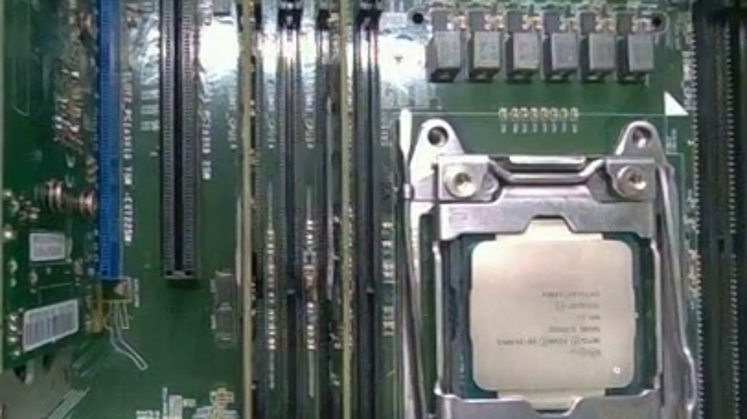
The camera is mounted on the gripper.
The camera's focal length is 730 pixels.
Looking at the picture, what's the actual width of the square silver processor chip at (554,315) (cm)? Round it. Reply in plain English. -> The width across the square silver processor chip at (554,315) works out to 4 centimeters.
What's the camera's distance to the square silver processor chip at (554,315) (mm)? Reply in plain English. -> Along the camera's viewing axis, the square silver processor chip at (554,315) is 188 millimeters out.
